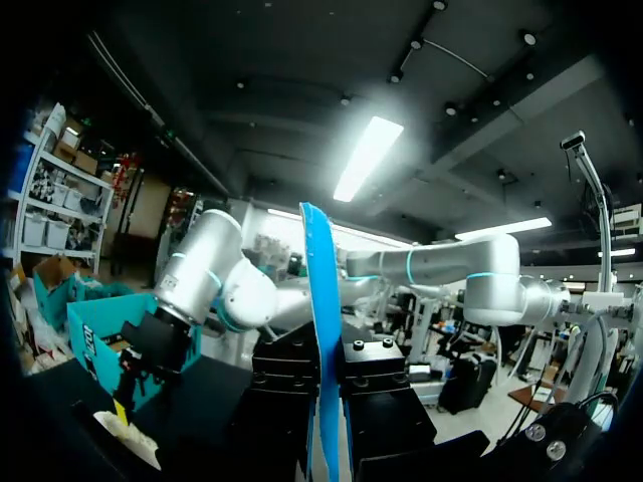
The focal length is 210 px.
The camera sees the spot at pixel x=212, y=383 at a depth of 0.48 meters.
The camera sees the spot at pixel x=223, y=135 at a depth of 2.79 meters.
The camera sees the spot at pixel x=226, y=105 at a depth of 2.07 meters.
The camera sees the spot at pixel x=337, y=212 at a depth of 4.19 meters.
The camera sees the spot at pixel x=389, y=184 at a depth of 3.07 meters.
